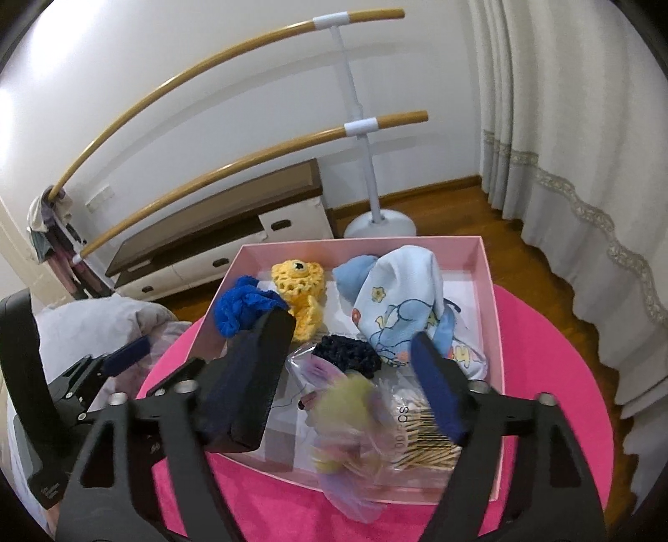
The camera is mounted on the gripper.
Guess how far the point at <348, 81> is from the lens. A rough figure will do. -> 0.78 m
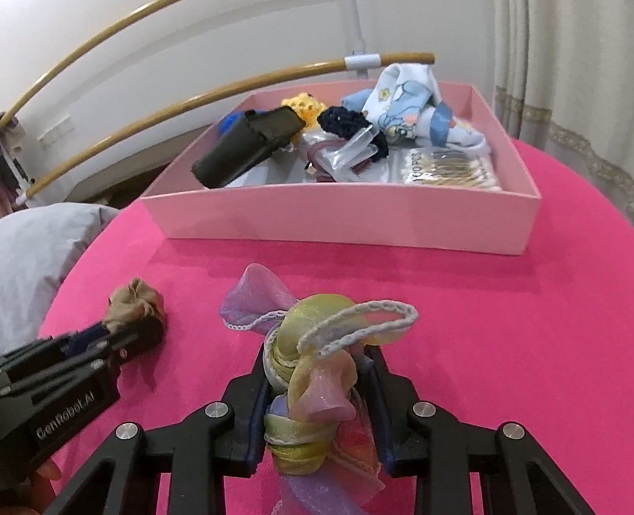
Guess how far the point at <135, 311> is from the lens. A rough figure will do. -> 0.15 m
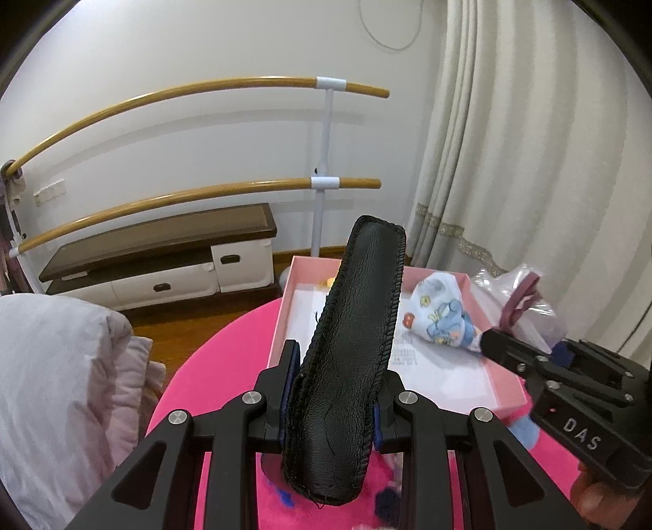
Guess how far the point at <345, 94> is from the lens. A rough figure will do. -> 1.06 m
